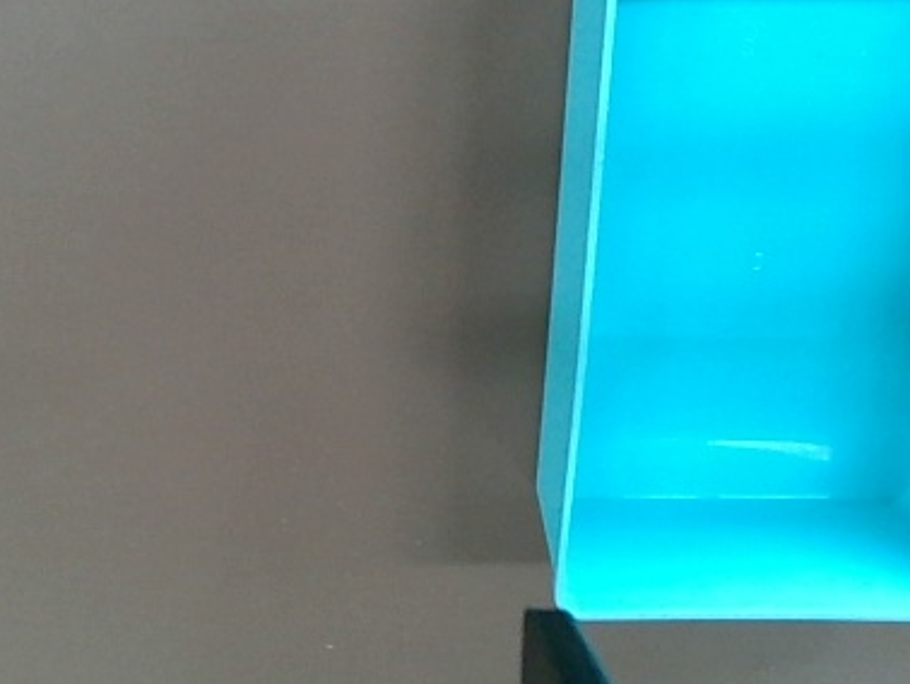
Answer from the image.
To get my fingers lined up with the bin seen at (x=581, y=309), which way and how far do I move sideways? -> Right: 130 millimeters.
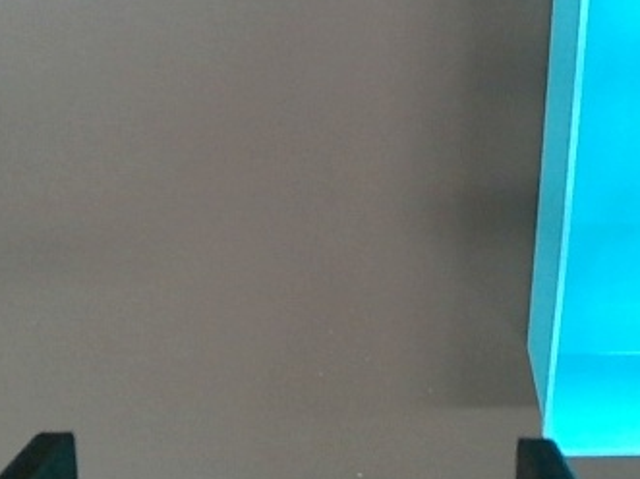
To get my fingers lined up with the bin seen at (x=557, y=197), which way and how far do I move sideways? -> Right: 128 millimeters.
